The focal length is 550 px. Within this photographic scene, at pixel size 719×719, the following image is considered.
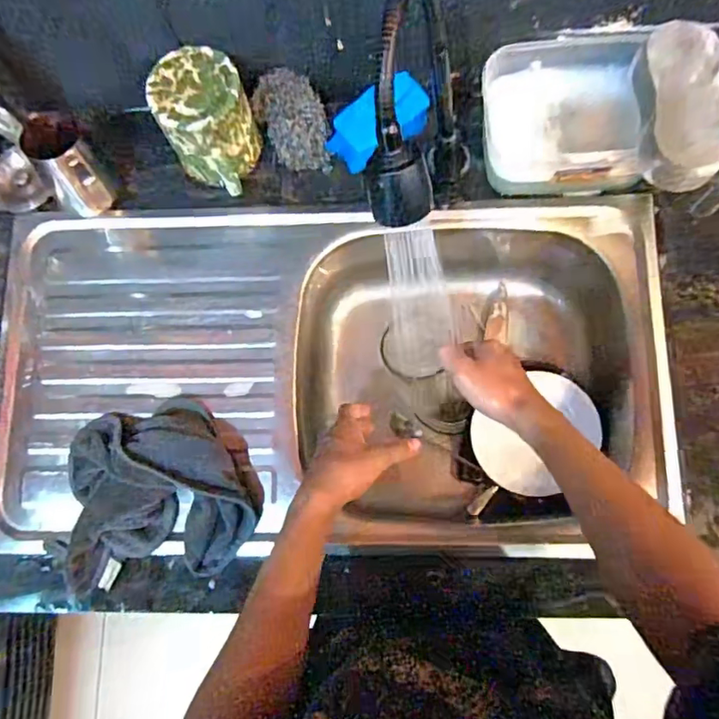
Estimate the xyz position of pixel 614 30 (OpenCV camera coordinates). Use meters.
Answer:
(0.267, -0.340, 0.612)

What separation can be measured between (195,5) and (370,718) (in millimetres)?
742

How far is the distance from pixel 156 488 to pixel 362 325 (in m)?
0.318

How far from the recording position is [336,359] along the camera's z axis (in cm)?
72.2

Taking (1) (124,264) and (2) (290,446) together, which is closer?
(2) (290,446)

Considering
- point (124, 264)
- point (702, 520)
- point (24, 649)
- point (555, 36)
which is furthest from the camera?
point (24, 649)

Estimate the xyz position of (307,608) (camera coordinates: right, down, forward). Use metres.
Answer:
(-0.047, 0.223, 0.470)

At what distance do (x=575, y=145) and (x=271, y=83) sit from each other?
353mm

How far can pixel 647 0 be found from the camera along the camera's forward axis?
591mm

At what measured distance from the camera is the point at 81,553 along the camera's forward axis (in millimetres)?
552

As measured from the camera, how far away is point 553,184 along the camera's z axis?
637 mm

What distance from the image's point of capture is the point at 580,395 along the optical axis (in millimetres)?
661

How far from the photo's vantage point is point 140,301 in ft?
2.200

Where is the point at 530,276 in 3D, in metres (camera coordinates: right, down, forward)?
(0.223, -0.103, 0.736)

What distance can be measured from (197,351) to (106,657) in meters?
1.129

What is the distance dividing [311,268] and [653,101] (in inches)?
14.79

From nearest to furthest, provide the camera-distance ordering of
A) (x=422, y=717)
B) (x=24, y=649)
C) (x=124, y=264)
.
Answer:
(x=422, y=717) → (x=124, y=264) → (x=24, y=649)

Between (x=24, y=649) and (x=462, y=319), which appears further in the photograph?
(x=24, y=649)

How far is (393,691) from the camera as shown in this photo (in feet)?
1.495

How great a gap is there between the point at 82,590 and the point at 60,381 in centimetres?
23.4

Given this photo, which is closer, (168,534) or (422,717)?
(422,717)

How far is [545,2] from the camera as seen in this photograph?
0.615 metres

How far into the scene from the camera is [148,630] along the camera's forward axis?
1397 millimetres
